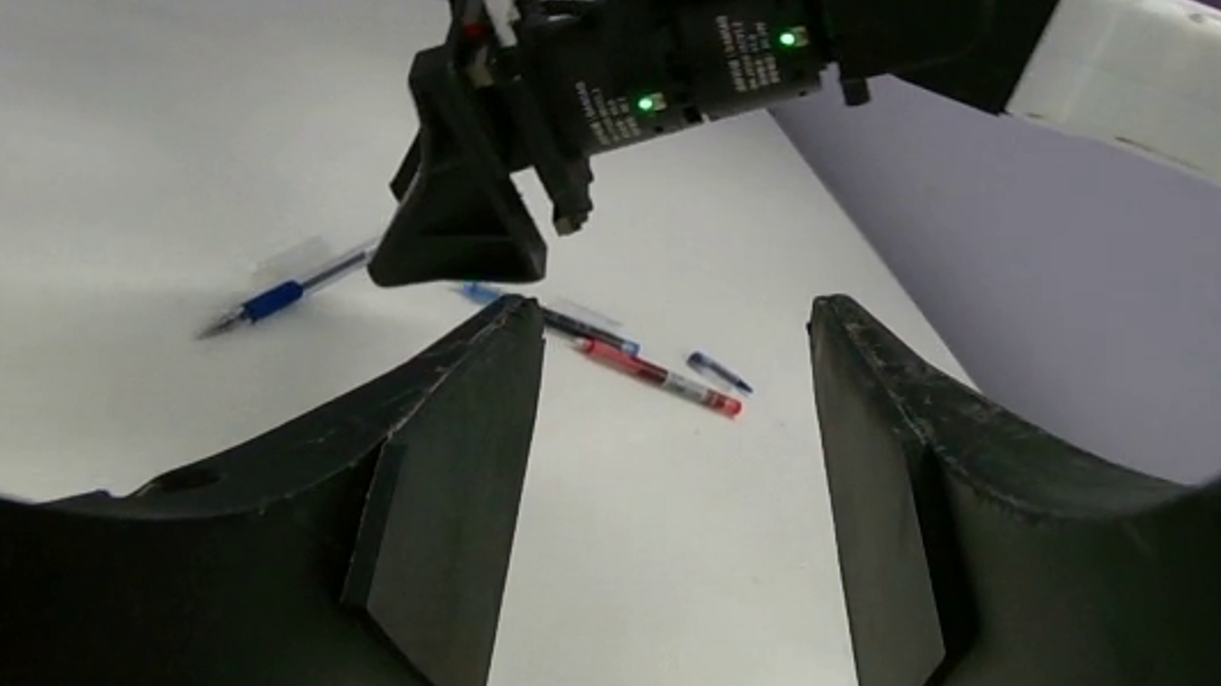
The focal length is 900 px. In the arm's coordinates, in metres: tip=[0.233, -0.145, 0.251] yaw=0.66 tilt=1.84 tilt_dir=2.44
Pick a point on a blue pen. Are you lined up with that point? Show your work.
Blue pen: at (281, 297)
Going straight down, the gripper lands: below the image
Offset right in the image ≈ -0.065 m
Offset up in the image ≈ 0.208 m
Image right, in the arm's axes = (cos(yaw), sin(yaw)) = (cos(0.66), sin(0.66)) = (0.790, 0.613)
Image up, in the arm's axes = (-sin(yaw), cos(yaw)) = (-0.613, 0.790)
Move = offset right · image right + offset up · image up = -0.065 · (0.790, 0.613) + 0.208 · (-0.613, 0.790) = (-0.179, 0.124) m
New position = tip + move = (0.233, -0.145) + (-0.179, 0.124) = (0.054, -0.021) m
Length of the move = √((-0.179)² + 0.124²) = 0.218 m
Lined up (within 0.02 m)? 0.218 ≥ 0.02, so no
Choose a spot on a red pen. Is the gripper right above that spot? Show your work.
Red pen: at (597, 349)
Going straight down, the gripper lands: below the image
Offset right in the image ≈ 0.098 m
Offset up in the image ≈ 0.287 m
Image right, in the arm's axes = (cos(yaw), sin(yaw)) = (cos(0.66), sin(0.66)) = (0.790, 0.613)
Image up, in the arm's axes = (-sin(yaw), cos(yaw)) = (-0.613, 0.790)
Move = offset right · image right + offset up · image up = 0.098 · (0.790, 0.613) + 0.287 · (-0.613, 0.790) = (-0.099, 0.287) m
New position = tip + move = (0.233, -0.145) + (-0.099, 0.287) = (0.134, 0.142) m
Length of the move = √((-0.099)² + 0.287²) = 0.304 m
Lined up (within 0.02 m)? 0.304 ≥ 0.02, so no
